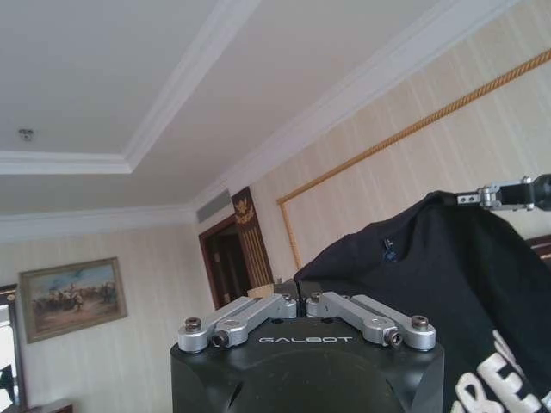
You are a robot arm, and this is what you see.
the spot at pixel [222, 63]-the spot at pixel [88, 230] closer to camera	The spot at pixel [222, 63]
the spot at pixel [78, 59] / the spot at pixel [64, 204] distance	1.83 m
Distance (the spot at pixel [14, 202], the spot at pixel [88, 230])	0.73 m
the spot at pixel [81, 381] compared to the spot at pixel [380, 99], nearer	The spot at pixel [380, 99]
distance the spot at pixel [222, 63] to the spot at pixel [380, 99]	1.02 m
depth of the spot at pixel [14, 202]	2.71 m
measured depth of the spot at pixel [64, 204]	3.04 m
